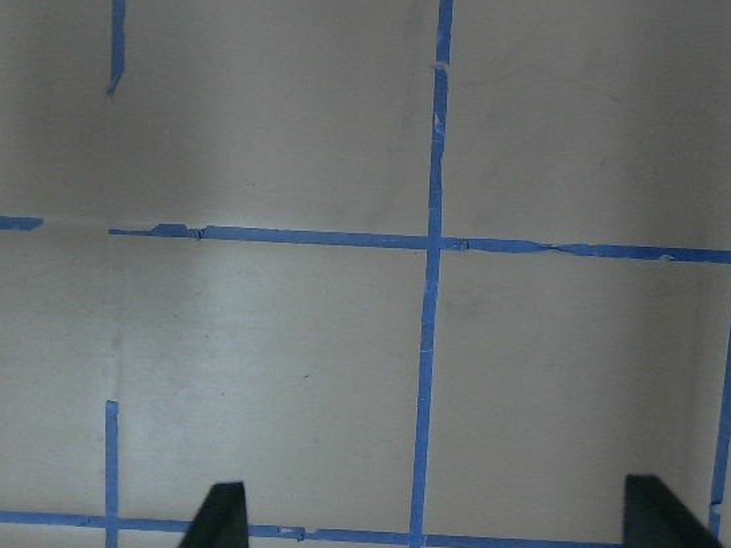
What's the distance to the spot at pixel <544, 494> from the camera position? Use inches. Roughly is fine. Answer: About 19in
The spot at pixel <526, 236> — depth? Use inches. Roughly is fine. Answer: About 18in
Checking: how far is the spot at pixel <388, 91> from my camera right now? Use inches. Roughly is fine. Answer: About 18in
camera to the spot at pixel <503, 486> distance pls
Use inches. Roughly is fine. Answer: About 19in
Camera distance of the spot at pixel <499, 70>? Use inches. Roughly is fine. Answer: About 18in
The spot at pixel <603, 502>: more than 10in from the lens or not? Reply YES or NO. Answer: YES
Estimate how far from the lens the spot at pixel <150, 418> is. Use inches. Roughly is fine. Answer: About 20in
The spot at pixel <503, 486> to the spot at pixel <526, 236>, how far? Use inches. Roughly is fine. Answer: About 8in
